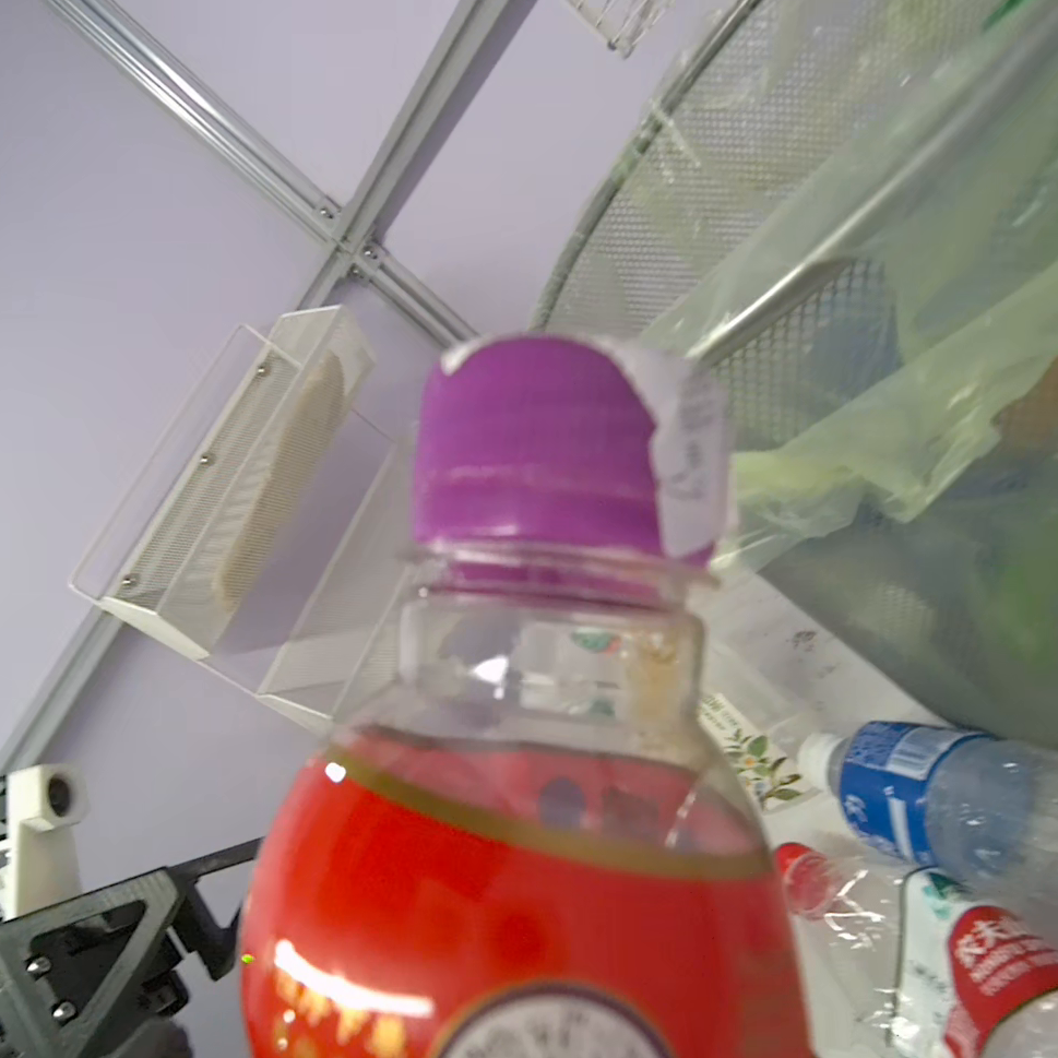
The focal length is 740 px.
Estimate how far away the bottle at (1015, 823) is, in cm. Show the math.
Actual size ≈ 5.8 cm
Edges: (996, 898), (1034, 749)
Size in pixels = √((1034 − 996)² + (898 − 749)²) = 154 px
Distance from the camera = focal length × actual size ÷ size in pixels = 740 × 5.8 ÷ 154 = 27.9 cm
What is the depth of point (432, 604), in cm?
7.0
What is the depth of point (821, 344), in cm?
17.7
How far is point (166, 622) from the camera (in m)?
0.607
